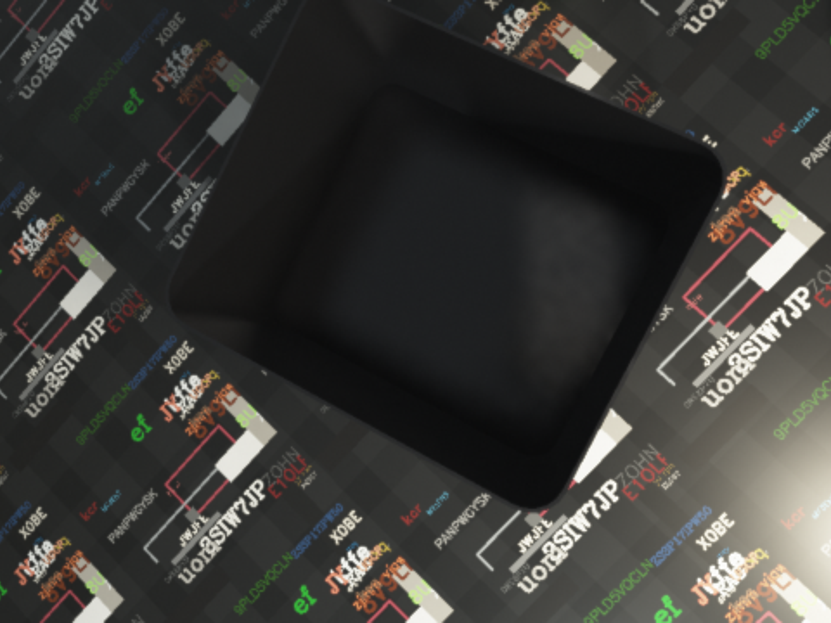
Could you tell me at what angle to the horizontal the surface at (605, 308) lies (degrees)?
0
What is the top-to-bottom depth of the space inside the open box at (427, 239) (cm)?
15.0
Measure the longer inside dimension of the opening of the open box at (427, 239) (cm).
20.8
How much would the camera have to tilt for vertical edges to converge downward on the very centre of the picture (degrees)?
9
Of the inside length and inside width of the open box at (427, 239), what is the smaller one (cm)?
17.7
